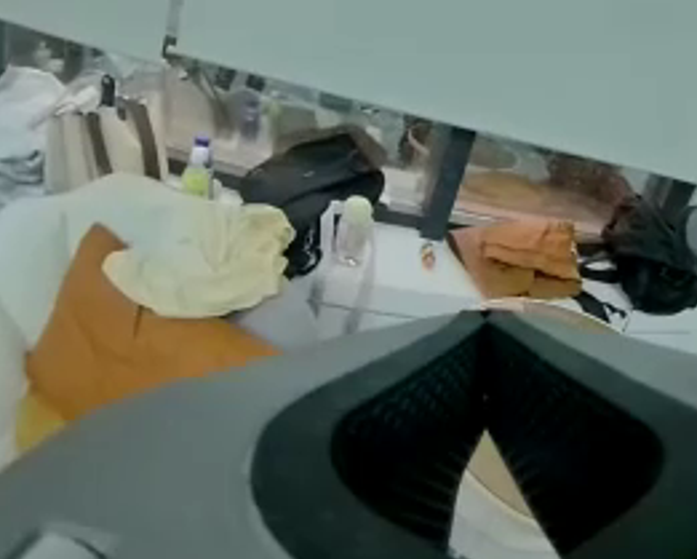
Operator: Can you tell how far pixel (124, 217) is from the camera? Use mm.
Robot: It's about 933mm away.
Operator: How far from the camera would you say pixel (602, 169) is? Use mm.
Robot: Approximately 1337mm.
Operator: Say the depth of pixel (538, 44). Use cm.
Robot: I'd say 84.1cm.
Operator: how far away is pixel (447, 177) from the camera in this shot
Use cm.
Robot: Roughly 117.1cm.
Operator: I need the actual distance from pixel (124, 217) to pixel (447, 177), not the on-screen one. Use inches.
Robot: Best guess: 33.4in.
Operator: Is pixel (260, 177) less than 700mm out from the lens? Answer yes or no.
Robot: no
